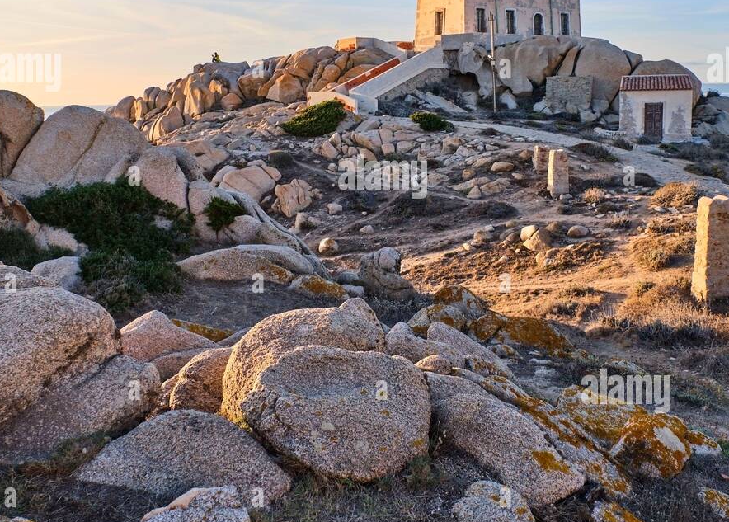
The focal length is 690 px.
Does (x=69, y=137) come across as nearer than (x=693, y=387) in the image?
No

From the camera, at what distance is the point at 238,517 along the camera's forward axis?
13.8ft

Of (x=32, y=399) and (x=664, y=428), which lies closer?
(x=32, y=399)

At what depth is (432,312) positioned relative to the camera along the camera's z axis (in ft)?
40.3

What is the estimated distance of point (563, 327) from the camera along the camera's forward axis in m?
14.2

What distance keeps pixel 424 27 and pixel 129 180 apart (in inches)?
1561

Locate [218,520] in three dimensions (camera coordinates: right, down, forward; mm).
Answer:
(-856, 1518, 4172)

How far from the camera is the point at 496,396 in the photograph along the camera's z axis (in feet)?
21.4

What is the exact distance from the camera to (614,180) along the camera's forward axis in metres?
25.3

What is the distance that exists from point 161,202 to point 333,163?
17.5 meters

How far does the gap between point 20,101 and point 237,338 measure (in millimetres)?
11640

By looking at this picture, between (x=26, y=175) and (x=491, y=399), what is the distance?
13545 millimetres

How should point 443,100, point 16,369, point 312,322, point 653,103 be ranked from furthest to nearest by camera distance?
point 443,100 → point 653,103 → point 312,322 → point 16,369

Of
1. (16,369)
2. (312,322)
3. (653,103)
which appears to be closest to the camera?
(16,369)

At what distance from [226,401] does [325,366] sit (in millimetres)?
857

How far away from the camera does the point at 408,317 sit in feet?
43.3

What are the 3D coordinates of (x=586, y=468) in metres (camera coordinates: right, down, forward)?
(1.78, 1.65, 5.56)

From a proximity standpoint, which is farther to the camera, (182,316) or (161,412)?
(182,316)

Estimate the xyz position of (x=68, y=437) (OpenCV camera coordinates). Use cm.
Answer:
(-216, 128, 517)

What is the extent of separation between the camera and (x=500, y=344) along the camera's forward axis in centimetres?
1156

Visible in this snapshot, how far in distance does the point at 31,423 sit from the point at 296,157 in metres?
28.8

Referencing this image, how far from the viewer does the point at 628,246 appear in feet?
61.1

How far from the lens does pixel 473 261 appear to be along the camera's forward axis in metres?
20.4
